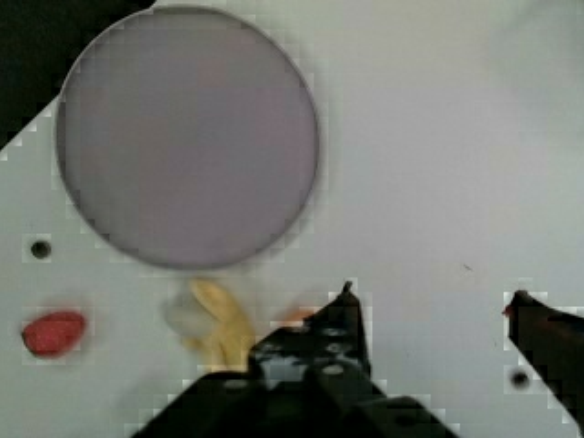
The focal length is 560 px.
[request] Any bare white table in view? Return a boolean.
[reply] True
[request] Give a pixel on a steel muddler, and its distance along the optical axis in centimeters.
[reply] No steel muddler in this image.
